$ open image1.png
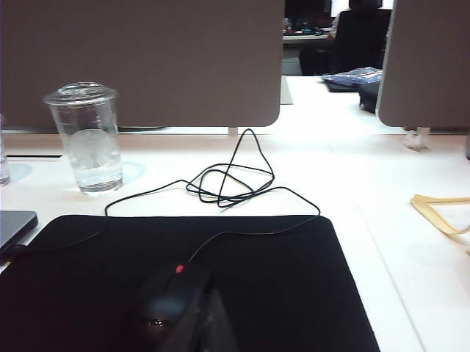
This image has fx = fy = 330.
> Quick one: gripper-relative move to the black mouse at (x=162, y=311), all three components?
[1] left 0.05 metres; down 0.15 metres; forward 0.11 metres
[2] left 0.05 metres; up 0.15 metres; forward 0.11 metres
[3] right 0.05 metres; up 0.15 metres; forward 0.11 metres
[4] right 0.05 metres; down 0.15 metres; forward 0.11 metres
[1] left 0.05 metres; down 0.15 metres; forward 0.11 metres
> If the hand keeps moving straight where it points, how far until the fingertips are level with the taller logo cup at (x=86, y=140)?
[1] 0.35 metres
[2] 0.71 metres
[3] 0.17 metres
[1] 0.35 metres
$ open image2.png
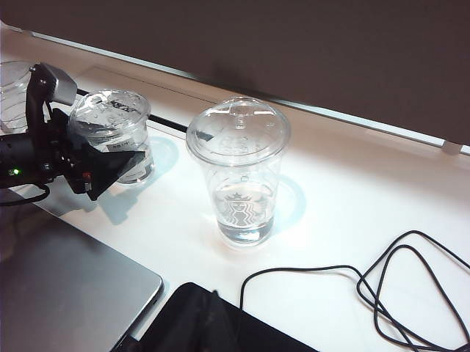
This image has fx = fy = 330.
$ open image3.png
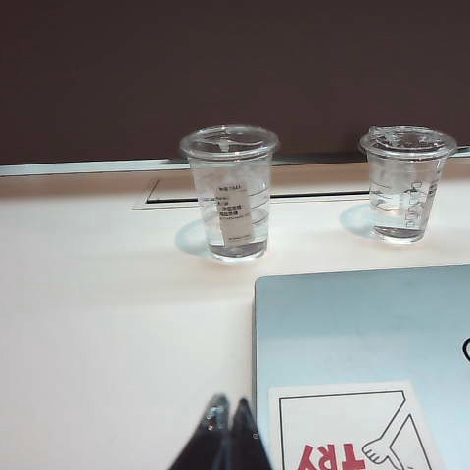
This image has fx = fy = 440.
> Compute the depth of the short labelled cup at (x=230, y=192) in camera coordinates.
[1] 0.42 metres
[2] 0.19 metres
[1] 0.42 metres
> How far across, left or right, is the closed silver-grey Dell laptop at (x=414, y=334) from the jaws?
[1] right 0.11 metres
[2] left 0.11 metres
[1] right 0.11 metres
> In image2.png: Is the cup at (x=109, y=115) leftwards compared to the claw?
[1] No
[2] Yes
[2] Yes
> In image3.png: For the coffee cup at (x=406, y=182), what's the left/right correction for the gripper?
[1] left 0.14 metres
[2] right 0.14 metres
[2] right 0.14 metres
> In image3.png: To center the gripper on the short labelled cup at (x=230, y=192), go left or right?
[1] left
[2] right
[1] left
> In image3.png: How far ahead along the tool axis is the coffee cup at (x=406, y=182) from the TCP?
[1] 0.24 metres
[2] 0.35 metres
[2] 0.35 metres
